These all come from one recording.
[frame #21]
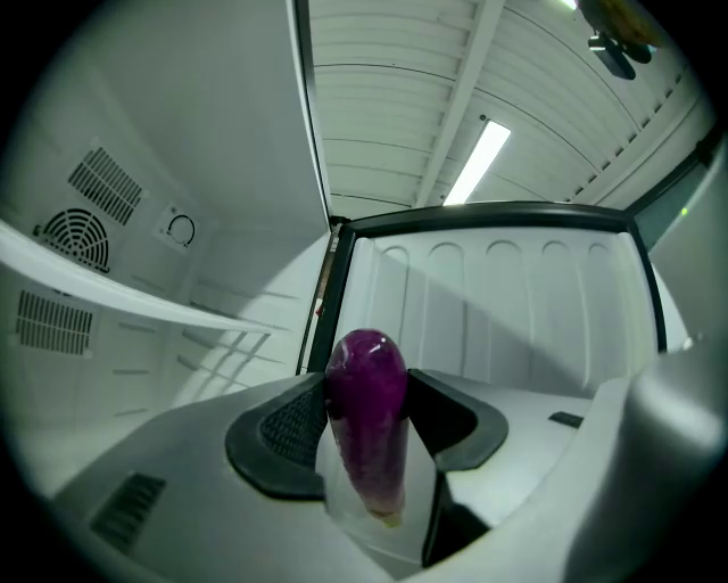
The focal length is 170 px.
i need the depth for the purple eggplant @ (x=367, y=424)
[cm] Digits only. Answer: 7.1
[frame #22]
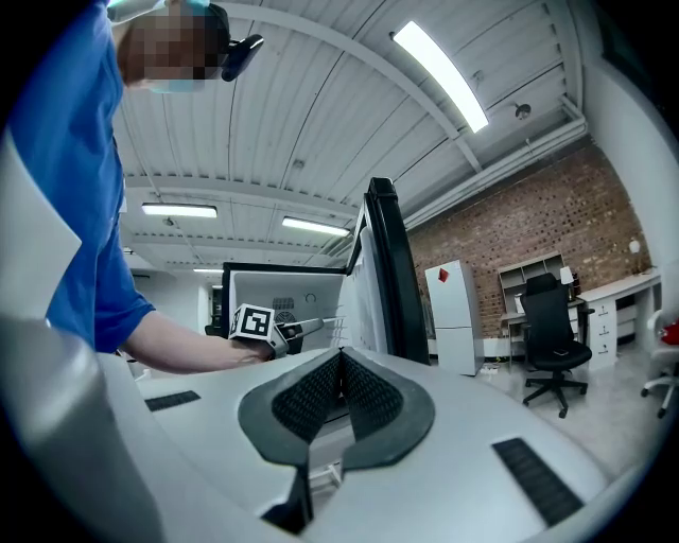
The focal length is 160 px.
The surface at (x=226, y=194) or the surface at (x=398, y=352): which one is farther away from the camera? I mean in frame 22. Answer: surface at (x=226, y=194)
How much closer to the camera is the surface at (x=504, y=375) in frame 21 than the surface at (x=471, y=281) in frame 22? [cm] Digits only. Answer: 182.5
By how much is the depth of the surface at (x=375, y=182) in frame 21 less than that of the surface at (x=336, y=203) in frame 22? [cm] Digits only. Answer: 75.2
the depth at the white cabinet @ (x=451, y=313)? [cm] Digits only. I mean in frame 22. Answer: 180.9
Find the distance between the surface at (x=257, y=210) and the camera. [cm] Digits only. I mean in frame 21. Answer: 19.1
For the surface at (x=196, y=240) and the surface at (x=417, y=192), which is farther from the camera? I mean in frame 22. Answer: surface at (x=196, y=240)
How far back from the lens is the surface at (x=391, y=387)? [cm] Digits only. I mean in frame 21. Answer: 7.5
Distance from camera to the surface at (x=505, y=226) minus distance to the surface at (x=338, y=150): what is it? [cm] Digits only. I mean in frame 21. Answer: -137.4
